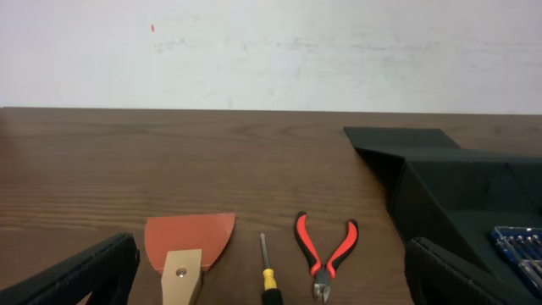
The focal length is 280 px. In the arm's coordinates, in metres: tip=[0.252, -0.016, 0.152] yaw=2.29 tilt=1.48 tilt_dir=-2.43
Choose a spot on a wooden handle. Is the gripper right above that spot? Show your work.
Wooden handle: pixel (181, 274)
Where the gripper would land: below the image
Error right in the image ≈ -0.081 m
Error up in the image ≈ 0.097 m
Image right, in the arm's axes = (cos(yaw), sin(yaw)) = (cos(2.29), sin(2.29)) = (-0.659, 0.752)
Image up, in the arm's axes = (-sin(yaw), cos(yaw)) = (-0.752, -0.659)
Move = error right × image right + error up × image up = -0.081 × (-0.659, 0.752) + 0.097 × (-0.752, -0.659) = (-0.020, -0.125) m
Target = tip + move = (0.252, -0.016) + (-0.020, -0.125) = (0.232, -0.141) m
Length of the move = √((-0.020)² + (-0.125)²) = 0.127 m
Lined up (within 0.02 m)? 0.127 ≥ 0.02, so no
